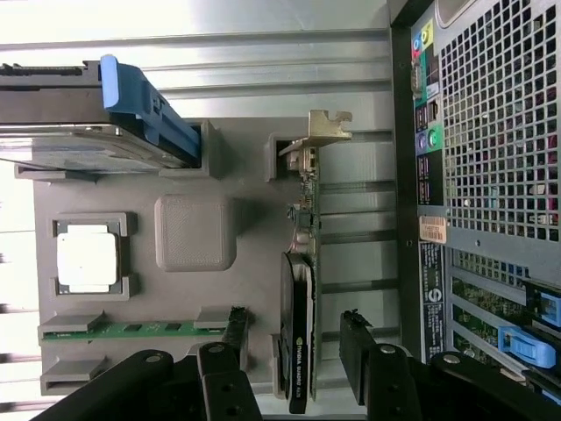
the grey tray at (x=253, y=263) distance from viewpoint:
27.1 centimetres
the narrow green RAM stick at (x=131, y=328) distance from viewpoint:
25.3 centimetres
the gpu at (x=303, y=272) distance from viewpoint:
19.6 centimetres
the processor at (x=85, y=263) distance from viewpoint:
24.9 centimetres
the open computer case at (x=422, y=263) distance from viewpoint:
26.3 centimetres
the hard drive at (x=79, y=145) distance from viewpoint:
14.2 centimetres
